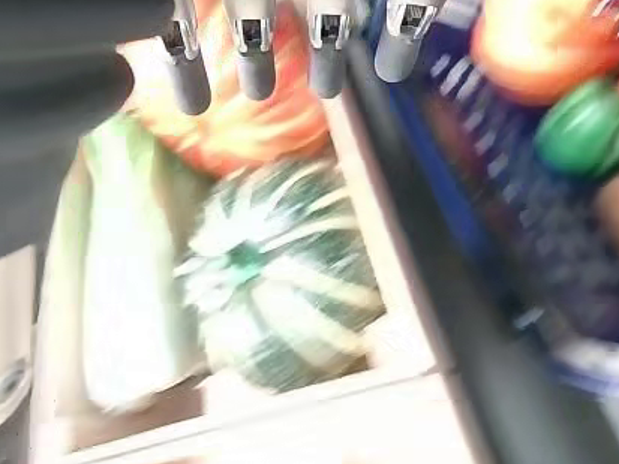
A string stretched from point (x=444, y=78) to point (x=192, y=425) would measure 0.43 metres.
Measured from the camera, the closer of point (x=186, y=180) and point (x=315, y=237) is point (x=315, y=237).
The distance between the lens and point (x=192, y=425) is 0.40 metres.
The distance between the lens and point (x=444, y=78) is 0.52 metres.
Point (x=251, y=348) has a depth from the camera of 0.39 metres.
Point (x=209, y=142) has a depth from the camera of 0.49 metres.
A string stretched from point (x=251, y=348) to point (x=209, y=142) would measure 0.22 metres.
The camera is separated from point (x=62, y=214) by 0.53 metres.
